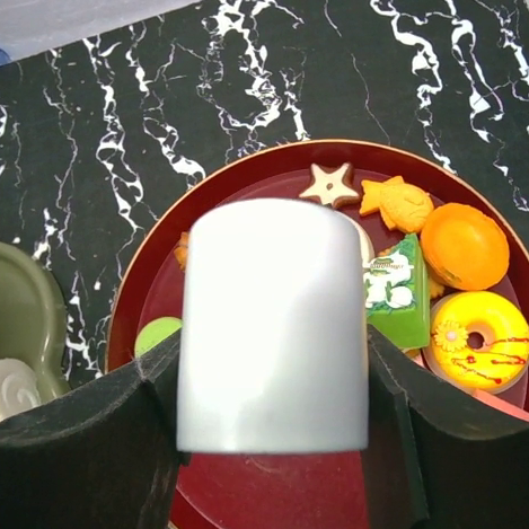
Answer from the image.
Going by the image alone, is the red plate located at (249, 499) on the right or the left of the yellow donut located at (485, 367)? Answer in JSON.
=> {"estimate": "left"}
Does 3.3 centimeters of forward motion overshoot the yellow donut located at (485, 367), in terms of where the gripper's fingertips end up? Answer in JSON.
=> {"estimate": false}
quick one: in the image, would the red plate located at (249, 499) go down or up to get to the yellow donut located at (485, 367)? Answer in JSON.
=> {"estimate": "up"}
